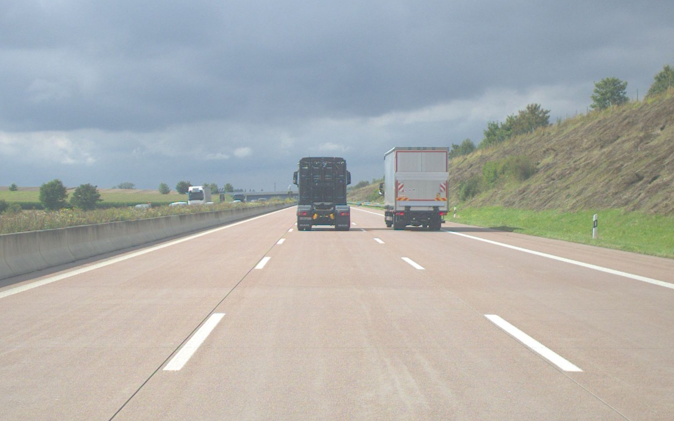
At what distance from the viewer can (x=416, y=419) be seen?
9814mm

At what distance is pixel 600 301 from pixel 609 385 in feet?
30.4

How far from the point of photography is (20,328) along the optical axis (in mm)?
16241

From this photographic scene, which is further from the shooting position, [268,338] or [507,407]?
[268,338]

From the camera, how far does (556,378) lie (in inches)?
469

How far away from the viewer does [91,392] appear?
11098mm

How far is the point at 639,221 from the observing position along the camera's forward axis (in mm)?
60936

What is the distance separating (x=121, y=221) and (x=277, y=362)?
29013mm

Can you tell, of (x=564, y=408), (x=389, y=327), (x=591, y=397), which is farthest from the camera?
(x=389, y=327)

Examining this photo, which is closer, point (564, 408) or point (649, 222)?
point (564, 408)

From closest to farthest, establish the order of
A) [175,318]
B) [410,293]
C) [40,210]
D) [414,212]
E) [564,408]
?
[564,408] < [175,318] < [410,293] < [40,210] < [414,212]

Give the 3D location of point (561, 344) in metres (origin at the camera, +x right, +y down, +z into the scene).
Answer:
(2.33, 1.38, 14.81)

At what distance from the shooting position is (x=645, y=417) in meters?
9.98

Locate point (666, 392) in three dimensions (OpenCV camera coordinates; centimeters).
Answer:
(257, 142, 1112)

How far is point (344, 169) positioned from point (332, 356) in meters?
56.8

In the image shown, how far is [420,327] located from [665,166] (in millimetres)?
58164

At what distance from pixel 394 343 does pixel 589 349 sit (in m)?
2.02

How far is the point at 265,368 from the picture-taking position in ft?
41.1

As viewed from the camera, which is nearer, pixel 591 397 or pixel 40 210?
pixel 591 397

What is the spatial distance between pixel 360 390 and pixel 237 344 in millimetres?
3598

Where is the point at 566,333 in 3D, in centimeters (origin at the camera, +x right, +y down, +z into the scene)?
(259, 138, 1608)

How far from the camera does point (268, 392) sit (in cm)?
1114

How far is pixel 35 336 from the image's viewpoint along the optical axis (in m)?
15.4
